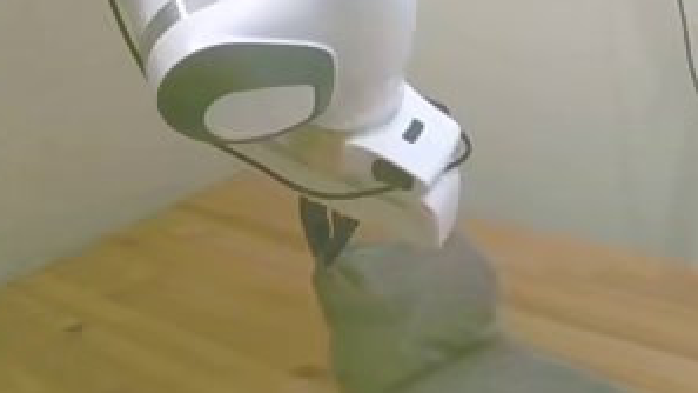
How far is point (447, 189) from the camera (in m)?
0.687
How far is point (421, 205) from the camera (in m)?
0.683
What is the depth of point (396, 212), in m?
0.709
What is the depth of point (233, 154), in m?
0.753
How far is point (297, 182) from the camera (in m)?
0.740
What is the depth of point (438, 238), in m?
0.706
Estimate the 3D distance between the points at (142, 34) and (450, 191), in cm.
25.5
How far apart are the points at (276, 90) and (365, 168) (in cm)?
12.7
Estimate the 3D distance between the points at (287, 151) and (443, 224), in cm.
13.4
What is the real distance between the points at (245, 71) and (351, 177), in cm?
18.9
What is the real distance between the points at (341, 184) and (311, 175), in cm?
2.7
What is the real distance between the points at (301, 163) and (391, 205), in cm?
7.8
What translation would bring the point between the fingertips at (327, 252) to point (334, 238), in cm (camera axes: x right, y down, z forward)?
0.8, -2.0, -3.9
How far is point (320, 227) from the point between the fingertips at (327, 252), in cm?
5.1
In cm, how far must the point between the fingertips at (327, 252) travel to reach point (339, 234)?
5.4
